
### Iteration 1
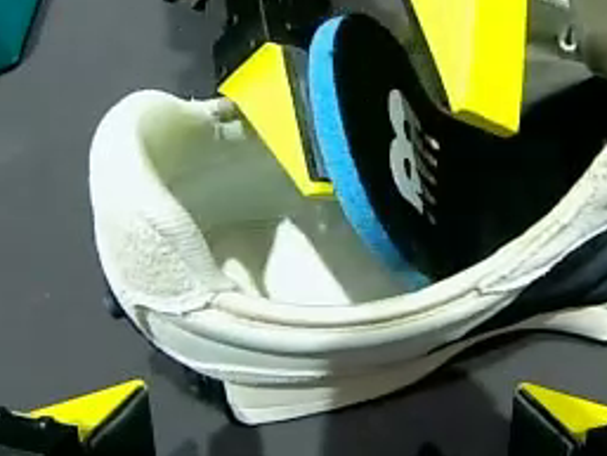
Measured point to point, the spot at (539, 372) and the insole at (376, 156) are 5.3 inches apart.
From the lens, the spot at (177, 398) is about 7.5 inches away.
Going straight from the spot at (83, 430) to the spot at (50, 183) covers 7.9 inches.

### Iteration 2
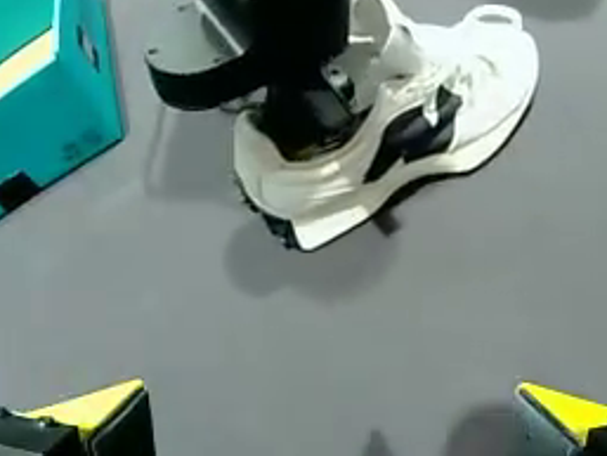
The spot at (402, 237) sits 15.8 inches from the camera.
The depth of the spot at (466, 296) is 14.4 inches.
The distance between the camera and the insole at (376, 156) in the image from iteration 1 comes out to 3.8 inches.
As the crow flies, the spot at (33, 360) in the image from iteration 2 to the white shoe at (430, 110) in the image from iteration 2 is 17.3 inches.
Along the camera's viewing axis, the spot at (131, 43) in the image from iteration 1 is 11.2 inches out.
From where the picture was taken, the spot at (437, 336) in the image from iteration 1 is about 4.7 inches away.
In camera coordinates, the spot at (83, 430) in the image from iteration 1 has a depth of 3.1 inches.
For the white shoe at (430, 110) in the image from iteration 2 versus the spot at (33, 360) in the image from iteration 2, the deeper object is the spot at (33, 360) in the image from iteration 2.
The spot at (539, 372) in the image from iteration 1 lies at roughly 7.0 inches from the camera.
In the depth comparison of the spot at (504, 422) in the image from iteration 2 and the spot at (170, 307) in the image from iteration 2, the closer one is the spot at (504, 422) in the image from iteration 2.
